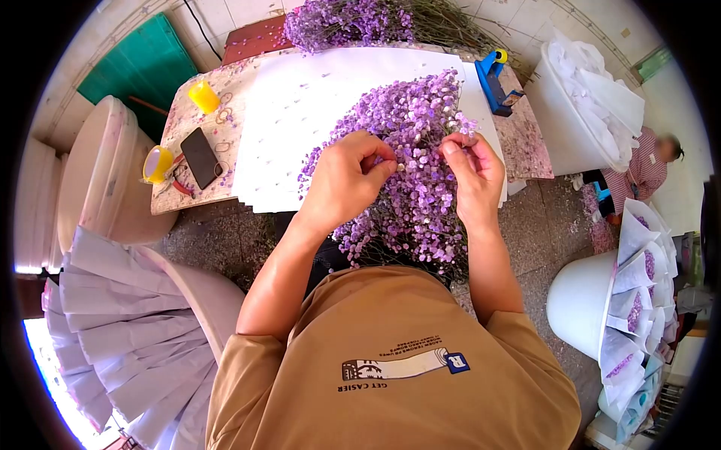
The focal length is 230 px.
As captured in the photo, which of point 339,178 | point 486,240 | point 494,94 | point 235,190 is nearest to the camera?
point 339,178

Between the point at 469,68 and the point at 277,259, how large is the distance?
74.6cm

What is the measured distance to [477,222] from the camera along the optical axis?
270 mm

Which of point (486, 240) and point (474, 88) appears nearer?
point (486, 240)

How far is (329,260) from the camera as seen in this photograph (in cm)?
41.4

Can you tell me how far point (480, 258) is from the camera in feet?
1.030

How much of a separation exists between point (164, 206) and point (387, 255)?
608mm

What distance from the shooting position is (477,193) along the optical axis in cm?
24.6

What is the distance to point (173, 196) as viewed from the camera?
0.451 metres

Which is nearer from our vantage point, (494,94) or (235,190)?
(235,190)

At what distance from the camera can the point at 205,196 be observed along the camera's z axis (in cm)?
45.6

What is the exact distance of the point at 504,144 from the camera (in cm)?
52.6

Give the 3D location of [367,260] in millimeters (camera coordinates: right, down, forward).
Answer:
(-2, 46, 393)

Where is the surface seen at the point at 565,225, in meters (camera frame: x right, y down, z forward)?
(1.522, -0.070, 1.305)

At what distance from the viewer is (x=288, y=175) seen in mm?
462

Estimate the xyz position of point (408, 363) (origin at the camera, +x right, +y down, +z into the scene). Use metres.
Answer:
(0.044, 0.142, 0.223)

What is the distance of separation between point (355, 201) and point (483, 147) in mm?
167

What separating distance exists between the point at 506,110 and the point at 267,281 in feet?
2.336

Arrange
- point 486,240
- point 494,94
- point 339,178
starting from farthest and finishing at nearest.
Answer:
point 494,94
point 486,240
point 339,178

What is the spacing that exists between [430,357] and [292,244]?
20.2cm

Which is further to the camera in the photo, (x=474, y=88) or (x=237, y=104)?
(x=474, y=88)

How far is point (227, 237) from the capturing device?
3.465 feet

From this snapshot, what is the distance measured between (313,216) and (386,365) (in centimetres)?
18.1
